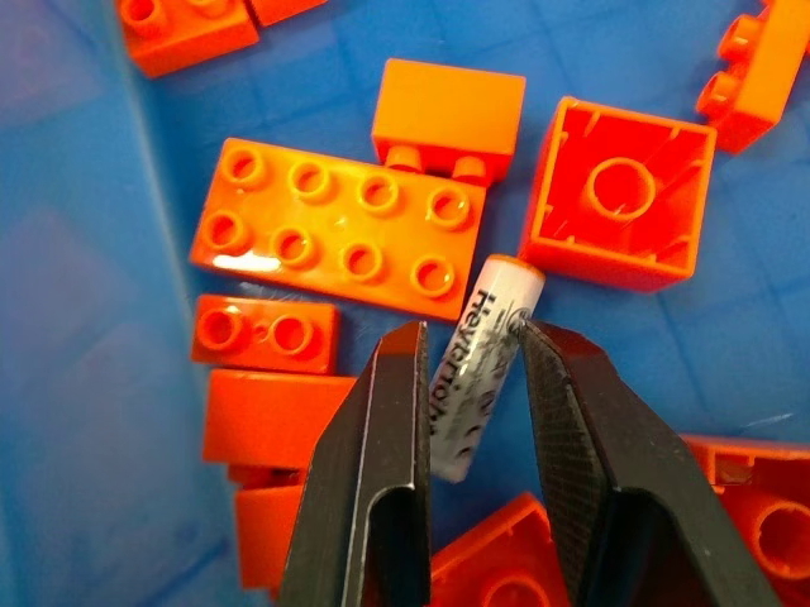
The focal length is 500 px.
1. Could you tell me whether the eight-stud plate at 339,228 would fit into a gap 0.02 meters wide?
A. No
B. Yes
A
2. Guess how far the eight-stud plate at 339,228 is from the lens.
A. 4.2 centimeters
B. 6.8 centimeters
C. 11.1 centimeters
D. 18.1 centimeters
C
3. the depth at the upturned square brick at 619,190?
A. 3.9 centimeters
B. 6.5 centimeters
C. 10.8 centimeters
C
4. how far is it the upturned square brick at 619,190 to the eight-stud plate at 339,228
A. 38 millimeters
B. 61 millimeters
B
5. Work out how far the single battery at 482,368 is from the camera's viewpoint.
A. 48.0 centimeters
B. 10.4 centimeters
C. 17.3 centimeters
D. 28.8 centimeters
B
